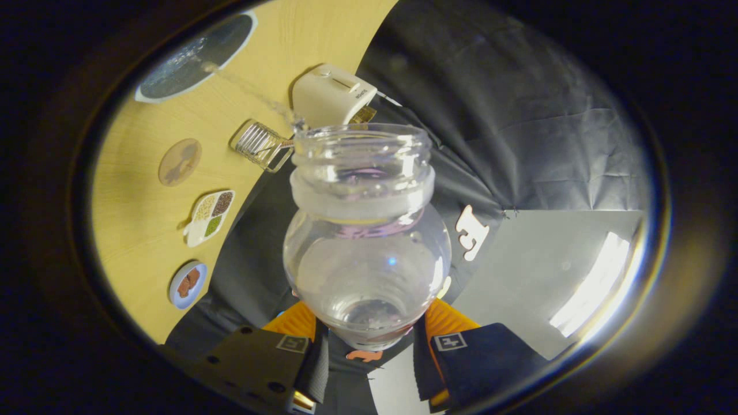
What's the distance from my viewpoint to the white boxy appliance seen at (331, 95), in cm? Reply in plain English.
Answer: The distance between the lens and the white boxy appliance seen at (331, 95) is 29.4 cm.
What's the distance to the point at (245, 177) from the camera position, in cm? Reply in plain English.
Answer: Looking through the camera, the point at (245, 177) is about 42.1 cm away.
More than 50 cm between the camera and the point at (450, 223)? (Y/N)
Answer: Y.
